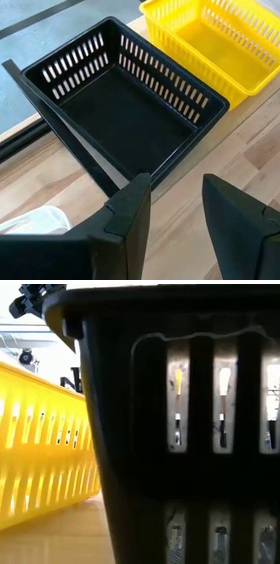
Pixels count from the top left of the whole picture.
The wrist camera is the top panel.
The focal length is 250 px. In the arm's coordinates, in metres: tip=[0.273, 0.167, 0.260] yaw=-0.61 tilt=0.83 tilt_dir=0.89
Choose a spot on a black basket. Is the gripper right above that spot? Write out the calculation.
Black basket: pixel (117, 101)
Spot straight below the gripper: (150, 246)
Gap right in the image ≈ -0.046 m
Gap up in the image ≈ 0.136 m
Image right, in the arm's axes = (cos(yaw), sin(yaw)) = (cos(-0.61), sin(-0.61)) = (0.820, -0.573)
Image up, in the arm's axes = (-sin(yaw), cos(yaw)) = (0.573, 0.820)
Move = gap right × image right + gap up × image up = -0.046 × (0.820, -0.573) + 0.136 × (0.573, 0.820) = (0.040, 0.138) m
Target = tip + move = (0.273, 0.167) + (0.040, 0.138) = (0.313, 0.305) m
Distance to move = √(0.040² + 0.138²) = 0.144 m
Lined up (within 0.02 m)? 0.144 ≥ 0.02, so no
